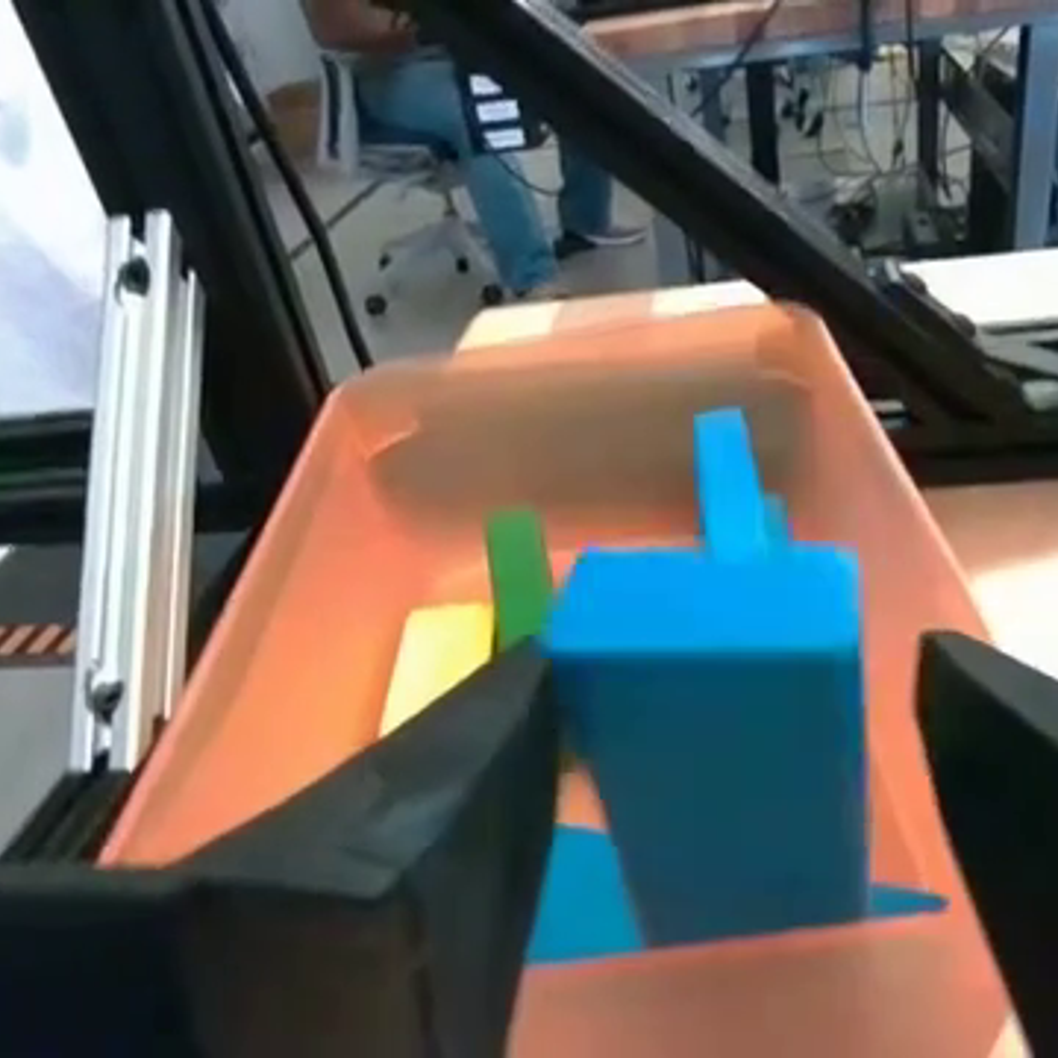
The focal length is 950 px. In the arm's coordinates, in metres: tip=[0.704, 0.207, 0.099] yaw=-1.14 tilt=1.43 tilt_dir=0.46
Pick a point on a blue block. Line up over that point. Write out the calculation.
Blue block: at (715, 733)
Going straight down, the gripper lands at: (736, 687)
Error right in the image ≈ -0.003 m
Error up in the image ≈ -0.011 m
Image right, in the arm's axes = (cos(yaw), sin(yaw)) = (cos(-1.14), sin(-1.14)) = (0.418, -0.909)
Image up, in the arm's axes = (-sin(yaw), cos(yaw)) = (0.909, 0.418)
Move = error right · image right + error up · image up = -0.003 · (0.418, -0.909) + (-0.011) · (0.909, 0.418) = (-0.011, -0.002) m
Goal = tip + move = (0.704, 0.207) + (-0.011, -0.002) = (0.693, 0.205) m
Length of the move = √((-0.011)² + (-0.002)²) = 0.011 m
Lined up already (within 0.02 m)? 0.011 < 0.02, so yes
